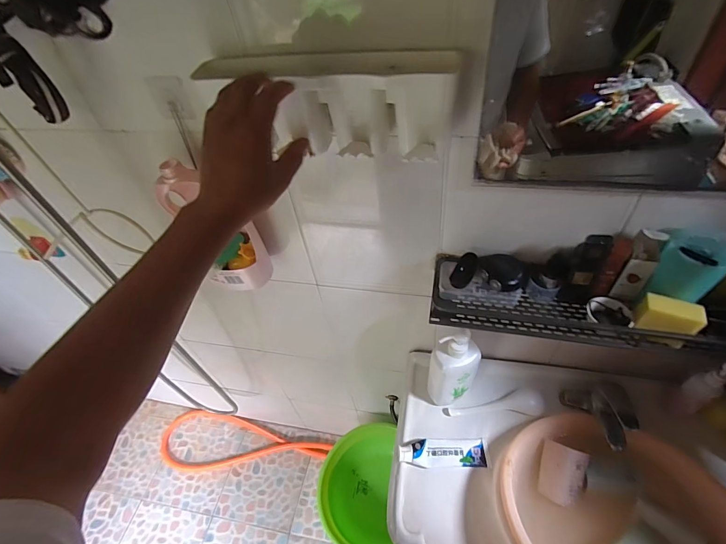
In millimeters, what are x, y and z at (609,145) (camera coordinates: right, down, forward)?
(714, -366, 1028)

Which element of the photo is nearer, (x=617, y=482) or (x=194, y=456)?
(x=617, y=482)

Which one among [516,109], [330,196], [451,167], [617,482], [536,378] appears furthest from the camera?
[330,196]

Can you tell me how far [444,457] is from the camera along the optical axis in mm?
685

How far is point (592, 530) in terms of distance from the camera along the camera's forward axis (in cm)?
60.9

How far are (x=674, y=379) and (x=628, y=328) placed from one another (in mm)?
321

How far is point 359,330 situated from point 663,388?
0.885 metres

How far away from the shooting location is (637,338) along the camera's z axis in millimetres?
511

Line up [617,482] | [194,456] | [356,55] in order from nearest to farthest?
[356,55] → [617,482] → [194,456]

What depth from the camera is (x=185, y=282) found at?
326mm

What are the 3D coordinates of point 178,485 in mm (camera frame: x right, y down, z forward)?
(-747, 864, 1472)

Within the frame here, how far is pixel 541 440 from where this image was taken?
2.243ft

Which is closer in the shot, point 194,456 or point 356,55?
point 356,55

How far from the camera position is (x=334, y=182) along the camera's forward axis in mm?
2165

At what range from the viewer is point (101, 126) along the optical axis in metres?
0.581

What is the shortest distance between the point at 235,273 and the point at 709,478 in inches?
35.39

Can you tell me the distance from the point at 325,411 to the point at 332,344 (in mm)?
263

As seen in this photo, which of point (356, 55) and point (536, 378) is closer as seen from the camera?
point (356, 55)

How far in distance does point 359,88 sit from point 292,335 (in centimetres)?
98.1

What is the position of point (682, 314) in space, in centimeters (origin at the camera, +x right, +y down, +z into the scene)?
(42.7, 5.6, 46.9)

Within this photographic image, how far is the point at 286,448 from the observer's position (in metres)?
1.512

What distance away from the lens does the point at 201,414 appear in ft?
5.287

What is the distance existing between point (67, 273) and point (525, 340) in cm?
107.1
